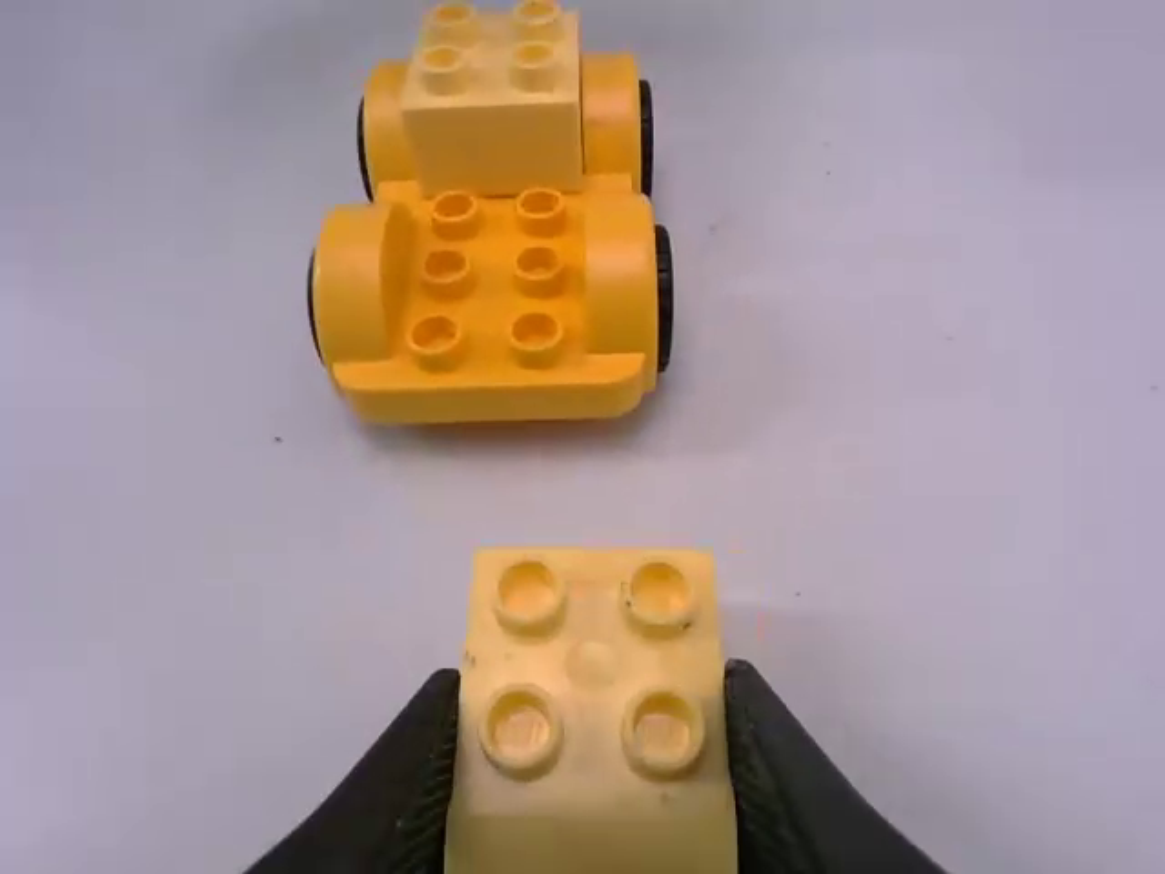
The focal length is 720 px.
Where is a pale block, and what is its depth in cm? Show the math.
Position in the image: (592, 820)
Edge pixels: (459, 710), (725, 710)
Size in pixels = 725 - 459 = 266 px
Real size ≈ 3.1 cm
Depth = focal length · real size / size in pixels = 720 · 3.1 / 266 = 8.4 cm
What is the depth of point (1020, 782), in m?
0.097
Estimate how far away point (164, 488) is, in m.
0.128
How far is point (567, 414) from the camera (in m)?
0.120
